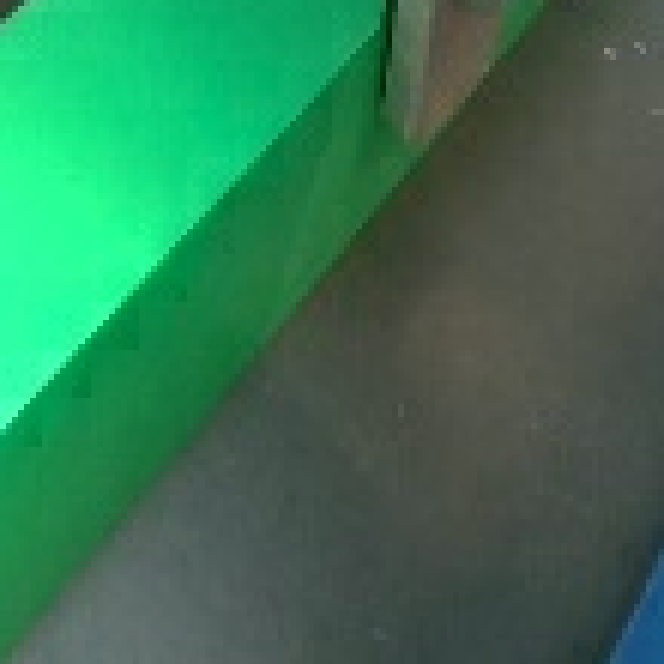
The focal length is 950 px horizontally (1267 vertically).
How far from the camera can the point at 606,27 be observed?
17.8 centimetres

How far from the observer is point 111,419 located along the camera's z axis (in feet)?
0.438

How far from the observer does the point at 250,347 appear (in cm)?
14.3

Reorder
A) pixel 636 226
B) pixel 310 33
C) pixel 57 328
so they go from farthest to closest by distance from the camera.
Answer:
pixel 636 226, pixel 310 33, pixel 57 328

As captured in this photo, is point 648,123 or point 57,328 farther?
point 648,123

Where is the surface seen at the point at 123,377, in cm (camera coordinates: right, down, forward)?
(-2.9, 0.5, 13.1)

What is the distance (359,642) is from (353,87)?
6.0cm

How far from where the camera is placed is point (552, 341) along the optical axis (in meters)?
0.150

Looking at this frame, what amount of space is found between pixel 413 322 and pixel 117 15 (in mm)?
58

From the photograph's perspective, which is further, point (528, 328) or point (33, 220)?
point (528, 328)

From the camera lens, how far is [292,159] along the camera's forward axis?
140 millimetres

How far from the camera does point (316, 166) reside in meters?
0.147

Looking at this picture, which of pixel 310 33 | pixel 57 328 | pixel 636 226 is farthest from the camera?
pixel 636 226

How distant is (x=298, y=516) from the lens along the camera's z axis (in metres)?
0.137

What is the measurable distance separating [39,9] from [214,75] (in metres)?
0.028

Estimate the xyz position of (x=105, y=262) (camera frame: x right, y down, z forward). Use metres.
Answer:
(-0.029, -0.007, 0.122)

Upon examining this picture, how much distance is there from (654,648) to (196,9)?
89mm

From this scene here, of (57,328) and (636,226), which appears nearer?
(57,328)

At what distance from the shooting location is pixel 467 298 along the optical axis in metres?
0.153

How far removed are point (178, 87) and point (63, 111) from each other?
16mm

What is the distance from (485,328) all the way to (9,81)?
0.077 meters

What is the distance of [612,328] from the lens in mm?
152

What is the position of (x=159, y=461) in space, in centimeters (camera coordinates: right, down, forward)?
(-2.5, 1.4, 13.6)
